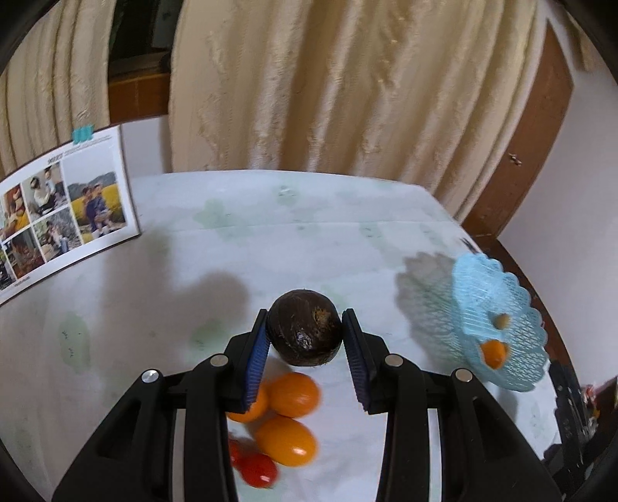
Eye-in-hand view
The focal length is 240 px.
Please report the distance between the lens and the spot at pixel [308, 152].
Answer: approx. 21.6 inches
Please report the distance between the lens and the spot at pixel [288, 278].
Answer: approx. 10.2 inches
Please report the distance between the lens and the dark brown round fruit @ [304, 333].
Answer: approx. 4.0 inches
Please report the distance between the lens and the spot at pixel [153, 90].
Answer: approx. 15.1 inches
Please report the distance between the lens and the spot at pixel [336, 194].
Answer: approx. 15.8 inches
